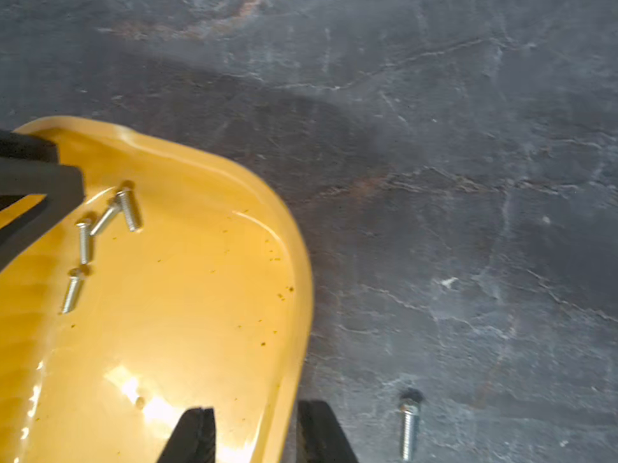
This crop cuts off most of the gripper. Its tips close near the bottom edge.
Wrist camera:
### Estimate the distance from the fingertips to the screw at (x=80, y=270). Roughly is fine.
179 mm from the fingertips.

